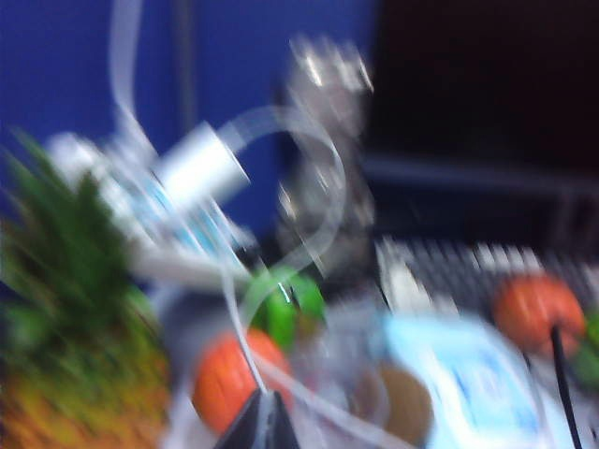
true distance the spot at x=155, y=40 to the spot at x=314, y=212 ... 0.260 metres.
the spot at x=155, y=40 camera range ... 0.469 metres.
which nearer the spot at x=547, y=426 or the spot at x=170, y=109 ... The spot at x=547, y=426.
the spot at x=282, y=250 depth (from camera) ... 0.520 metres.
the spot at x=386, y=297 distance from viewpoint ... 0.487 metres.
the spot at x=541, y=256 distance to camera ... 0.574 metres.
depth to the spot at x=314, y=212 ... 0.508 metres.
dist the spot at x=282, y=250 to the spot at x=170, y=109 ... 0.222 metres.
